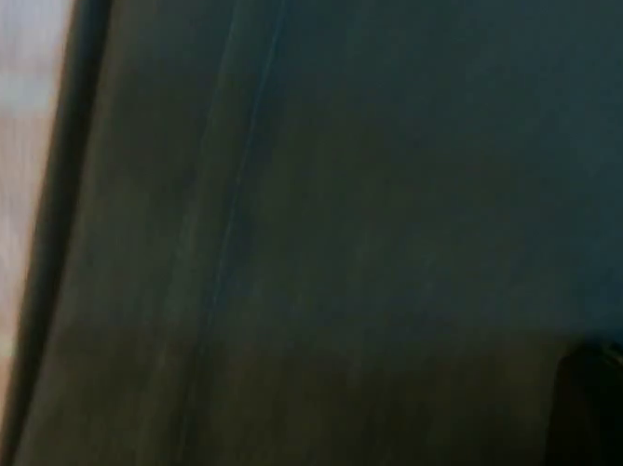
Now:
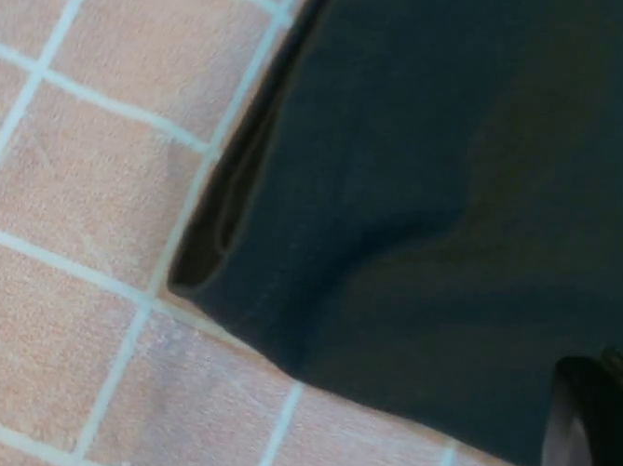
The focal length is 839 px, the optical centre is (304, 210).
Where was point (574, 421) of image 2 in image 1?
on the gripper
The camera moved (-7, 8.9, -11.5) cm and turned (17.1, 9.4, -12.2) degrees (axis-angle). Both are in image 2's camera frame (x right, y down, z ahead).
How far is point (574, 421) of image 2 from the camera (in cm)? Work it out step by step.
Match in image 1: it moves with the camera, so can't triangulate
Estimated depth ≈ 10.5 cm
